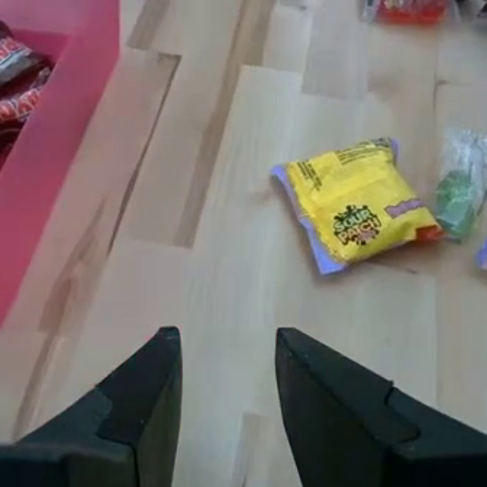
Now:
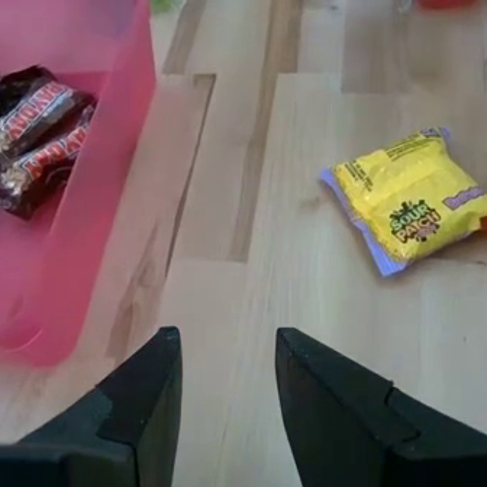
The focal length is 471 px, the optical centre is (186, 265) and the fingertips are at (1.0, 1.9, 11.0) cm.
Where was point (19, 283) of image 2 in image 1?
out of view
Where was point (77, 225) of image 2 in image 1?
[20, 191]
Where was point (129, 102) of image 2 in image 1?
[90, 70]
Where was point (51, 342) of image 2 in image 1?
out of view
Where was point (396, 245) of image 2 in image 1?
[337, 246]
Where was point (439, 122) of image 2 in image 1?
[390, 133]
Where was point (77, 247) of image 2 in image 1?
[18, 213]
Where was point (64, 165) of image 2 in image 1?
[12, 127]
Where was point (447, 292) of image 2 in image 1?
[378, 296]
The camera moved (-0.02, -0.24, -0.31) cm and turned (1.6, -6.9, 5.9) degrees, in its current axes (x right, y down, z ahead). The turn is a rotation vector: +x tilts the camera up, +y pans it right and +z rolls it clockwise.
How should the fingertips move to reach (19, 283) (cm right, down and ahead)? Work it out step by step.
In image 1: out of view, so can't triangulate
Depth ≈ 28.0 cm
Right of the camera = (x − centre x) × depth ÷ focal length = (19 − 186) × 28.0 ÷ 471 = -9.9 cm
Down from the camera = (y − centre y) × depth ÷ focal length = (283 − 265) × 28.0 ÷ 471 = 1.1 cm
Offset = (right, down, depth) − fingertips = (-9.9, 1.1, 28.0) − (1.0, 1.9, 11.0) = (-10.9, -0.8, 17.0) cm
If I closed now, would that point be between the fingertips? no
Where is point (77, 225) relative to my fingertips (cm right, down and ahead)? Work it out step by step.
In image 1: (20, 191)
Lens distortion: small
Corrected for the turn = (20, 191) rotated by (-1.6, 6.9, -5.9) degrees = (76, 221)
Parallax in y = 221 − 225 = -4 px, too small to triangulate
Depth ≈ 23.7 cm
Right of the camera = (x − centre x) × depth ÷ focal length = (77 − 186) × 23.7 ÷ 471 = -5.5 cm
Down from the camera = (y − centre y) × depth ÷ focal length = (225 − 265) × 23.7 ÷ 471 = -2.0 cm
Offset = (right, down, depth) − fingertips = (-5.5, -2.0, 23.7) − (1.0, 1.9, 11.0) = (-6.5, -3.9, 12.7) cm
If I closed now, would that point be between the fingertips? no
